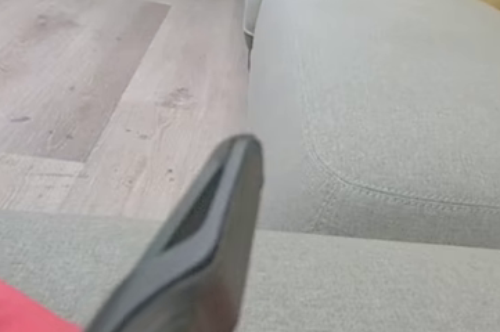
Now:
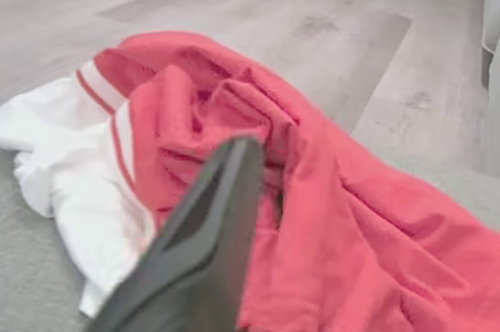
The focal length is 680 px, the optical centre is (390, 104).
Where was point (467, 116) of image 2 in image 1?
[231, 109]
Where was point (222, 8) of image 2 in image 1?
out of view
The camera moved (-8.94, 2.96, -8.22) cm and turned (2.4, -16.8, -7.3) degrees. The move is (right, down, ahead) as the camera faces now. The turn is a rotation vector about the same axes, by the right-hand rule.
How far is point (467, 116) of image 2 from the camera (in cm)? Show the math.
Match in image 1: (231, 109)
Lens distortion: small
With the camera's turn undone = (231, 109) rotated by (-2.4, 16.8, 7.3) degrees = (432, 130)
Parallax in x = 432 - 467 = -35 px
Pixels from centre = 432 - 390 = 42 px
Depth = (focal length * move right - pixels from centre * move ahead) / parallax = (680 * (-8.94) - 42 * (-8.22)) / (-35) = (-6079.2 - (-345.24)) / (-35) = -5733.96 / (-35) = 163.8 cm
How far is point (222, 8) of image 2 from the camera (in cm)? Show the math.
Match in image 1: out of view, so can't triangulate
Depth ~ 195.9 cm
